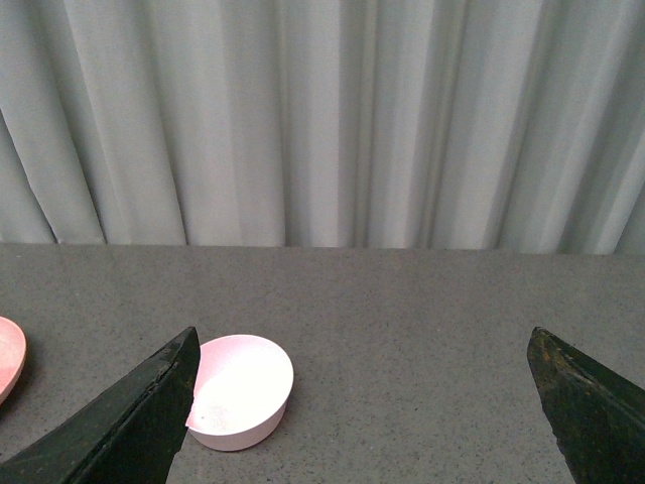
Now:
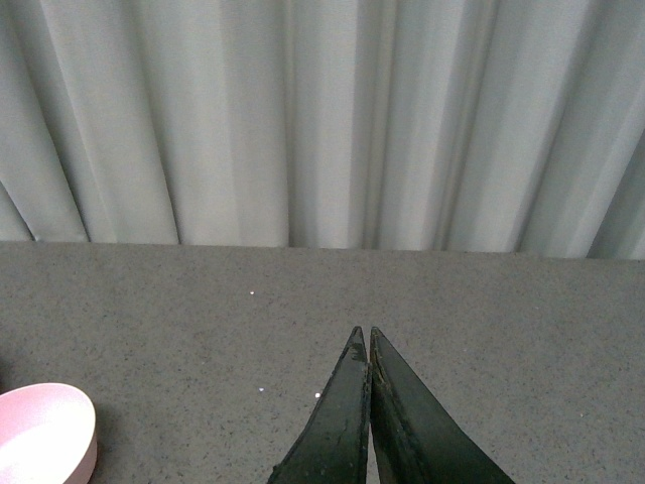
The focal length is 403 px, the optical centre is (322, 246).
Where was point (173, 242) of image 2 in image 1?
[181, 243]
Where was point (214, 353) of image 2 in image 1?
[217, 333]
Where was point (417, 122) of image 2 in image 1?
[397, 133]
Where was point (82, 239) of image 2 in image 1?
[100, 241]
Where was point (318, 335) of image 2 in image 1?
[309, 318]
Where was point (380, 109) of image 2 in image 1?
[364, 122]
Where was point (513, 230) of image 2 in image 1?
[488, 229]
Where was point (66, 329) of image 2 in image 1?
[88, 315]
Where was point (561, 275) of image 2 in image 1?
[531, 268]
